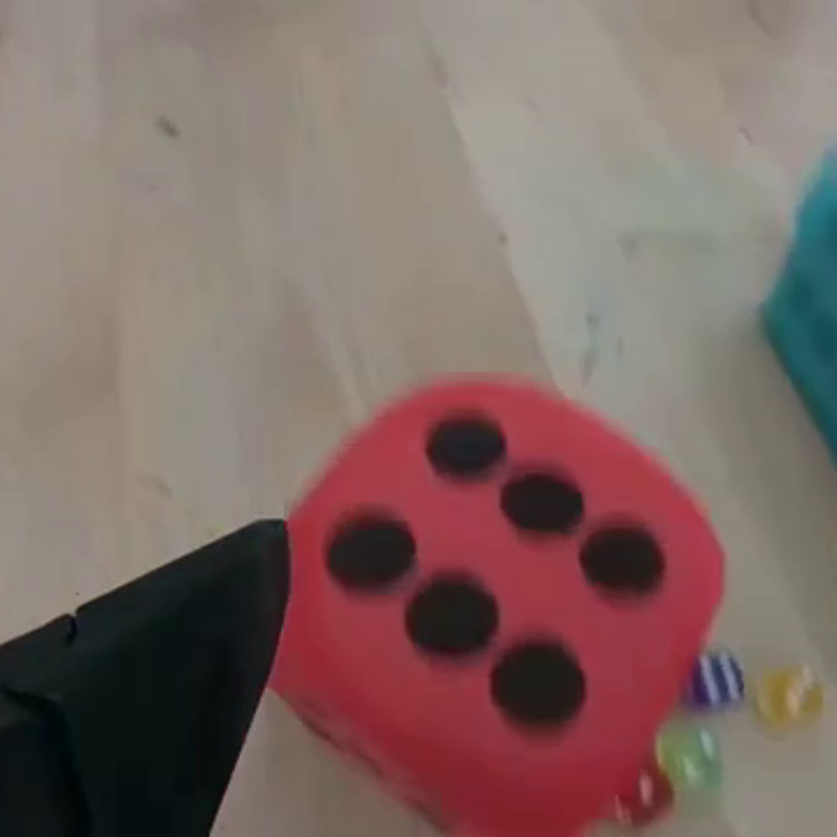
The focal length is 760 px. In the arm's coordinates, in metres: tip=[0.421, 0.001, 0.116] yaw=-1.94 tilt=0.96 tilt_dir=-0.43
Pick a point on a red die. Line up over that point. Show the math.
Red die: pixel (505, 549)
Where the gripper would land: (541, 624)
Offset right in the picture ≈ -0.006 m
Offset up in the picture ≈ 0.014 m
Picture right, in the arm's axes = (cos(yaw), sin(yaw)) = (cos(-1.94), sin(-1.94)) = (-0.361, -0.933)
Picture up, in the arm's axes = (-sin(yaw), cos(yaw)) = (0.933, -0.361)
Move = offset right × picture right + offset up × picture up = -0.006 × (-0.361, -0.933) + 0.014 × (0.933, -0.361) = (0.015, 0.001) m
Goal = tip + move = (0.421, 0.001) + (0.015, 0.001) = (0.436, 0.002) m
Length of the move = √(0.015² + 0.001²) = 0.015 m
Lined up before the move (within 0.02 m)? 0.015 < 0.02, so yes
